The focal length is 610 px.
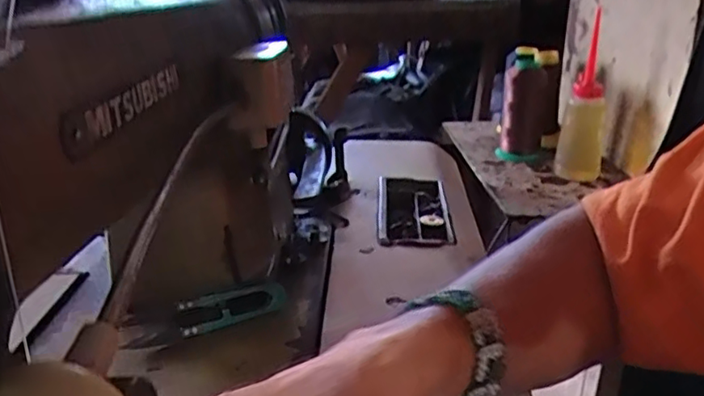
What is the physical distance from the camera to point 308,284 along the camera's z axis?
42.7cm

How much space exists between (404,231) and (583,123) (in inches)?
12.98

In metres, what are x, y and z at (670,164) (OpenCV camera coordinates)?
(0.175, -0.018, 0.337)

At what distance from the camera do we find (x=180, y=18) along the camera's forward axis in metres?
0.31

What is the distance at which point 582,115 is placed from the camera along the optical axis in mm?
717

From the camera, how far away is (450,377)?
27.7cm

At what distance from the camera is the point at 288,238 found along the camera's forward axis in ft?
1.57

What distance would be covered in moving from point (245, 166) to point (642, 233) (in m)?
0.23

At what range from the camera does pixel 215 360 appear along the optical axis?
0.36 metres

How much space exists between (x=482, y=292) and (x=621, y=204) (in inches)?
4.54

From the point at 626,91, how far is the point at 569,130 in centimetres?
8.6

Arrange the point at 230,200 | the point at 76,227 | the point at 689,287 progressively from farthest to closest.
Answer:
the point at 230,200 > the point at 689,287 > the point at 76,227

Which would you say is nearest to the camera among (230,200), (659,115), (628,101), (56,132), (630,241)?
(56,132)

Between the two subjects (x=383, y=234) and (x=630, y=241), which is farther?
(x=383, y=234)

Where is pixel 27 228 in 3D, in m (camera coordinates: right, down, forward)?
(-0.108, 0.010, 0.202)

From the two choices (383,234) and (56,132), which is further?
(383,234)

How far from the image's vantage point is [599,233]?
36.0 cm

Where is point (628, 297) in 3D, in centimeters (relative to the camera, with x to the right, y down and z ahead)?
(15.4, 5.5, 34.3)

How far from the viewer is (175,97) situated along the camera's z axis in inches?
9.98

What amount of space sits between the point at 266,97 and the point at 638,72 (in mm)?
543

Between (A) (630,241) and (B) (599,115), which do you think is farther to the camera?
(B) (599,115)

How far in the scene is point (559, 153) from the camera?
0.74 metres
